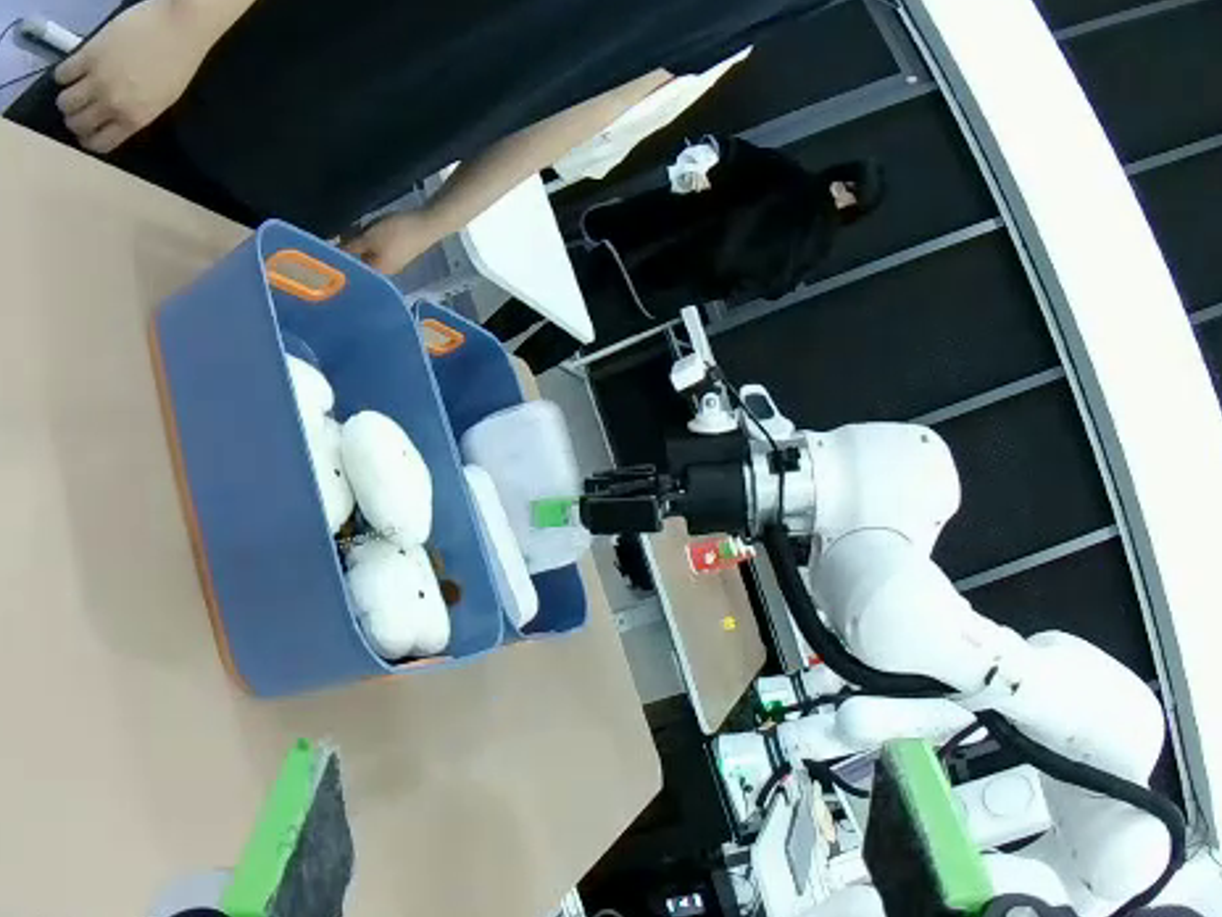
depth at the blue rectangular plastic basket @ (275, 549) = 494 millimeters
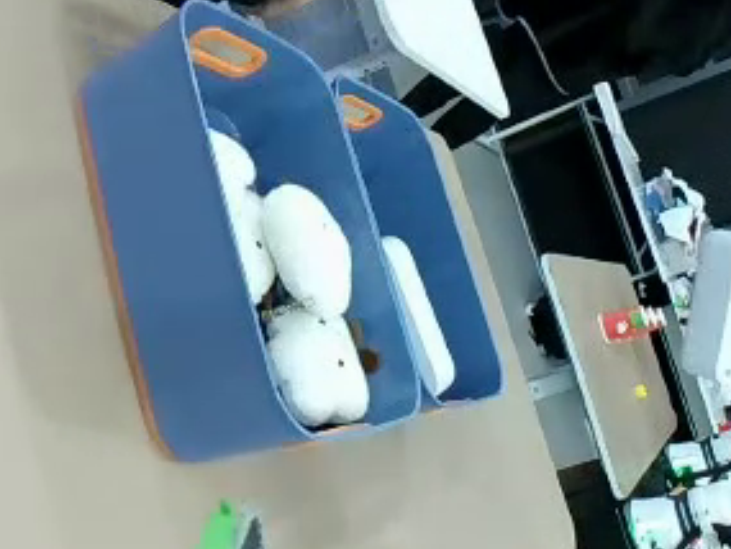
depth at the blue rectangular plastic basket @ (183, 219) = 499 millimeters
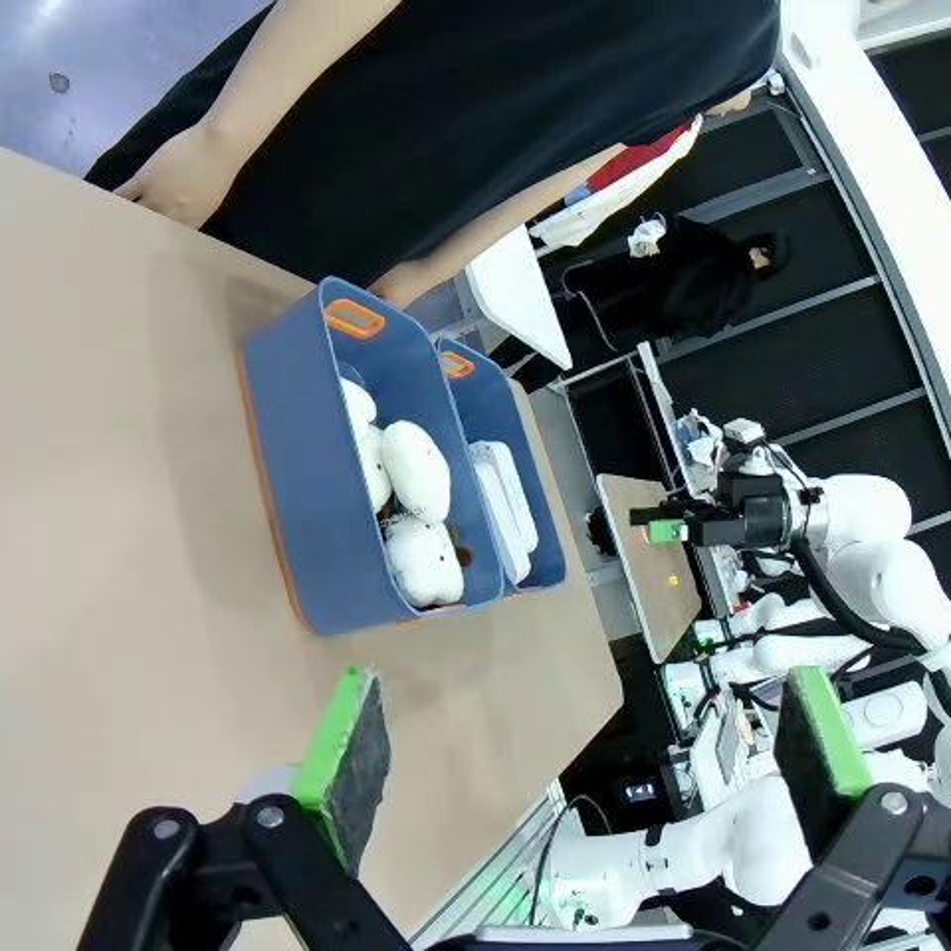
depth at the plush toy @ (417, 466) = 606 millimeters
